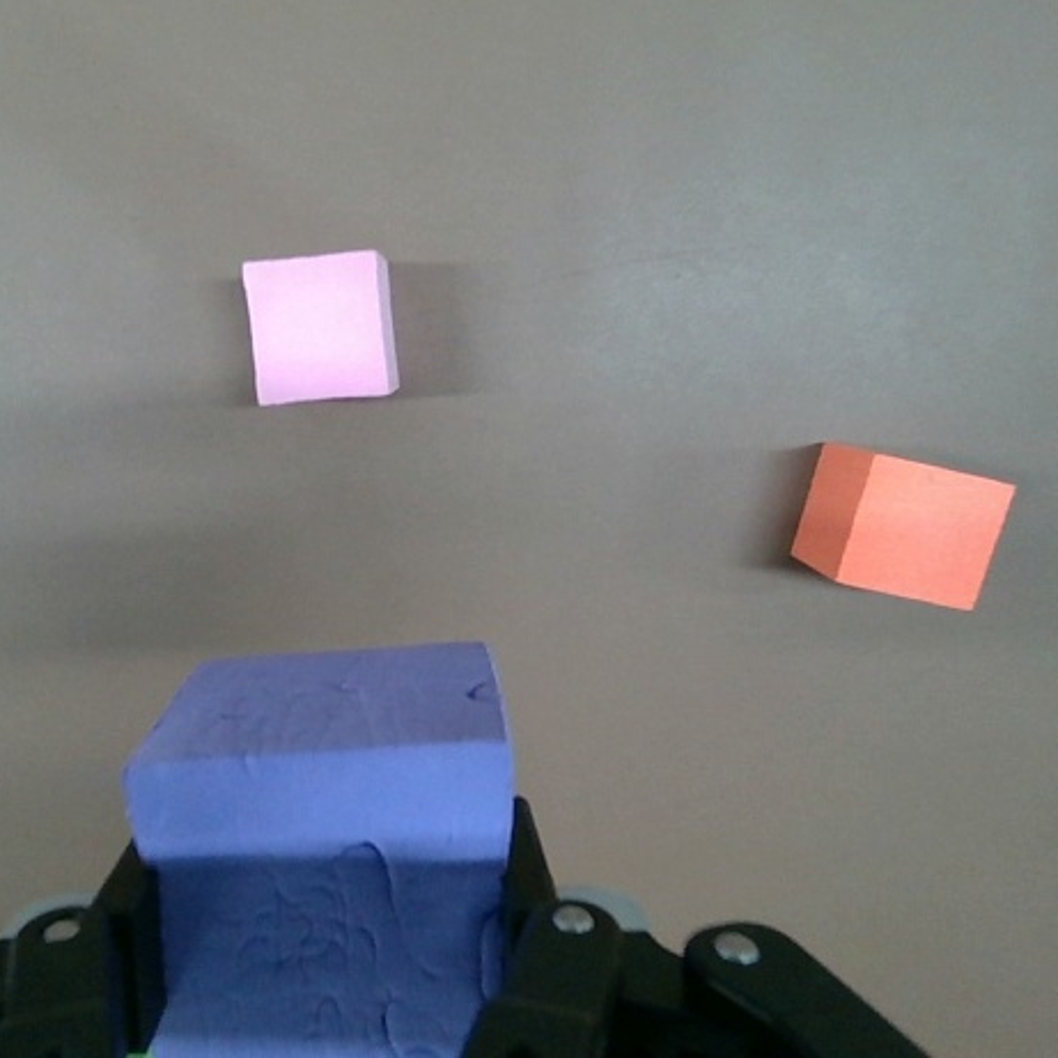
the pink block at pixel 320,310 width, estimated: 6.0cm
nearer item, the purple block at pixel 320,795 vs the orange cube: the purple block
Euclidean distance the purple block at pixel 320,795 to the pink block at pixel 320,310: 29.0cm
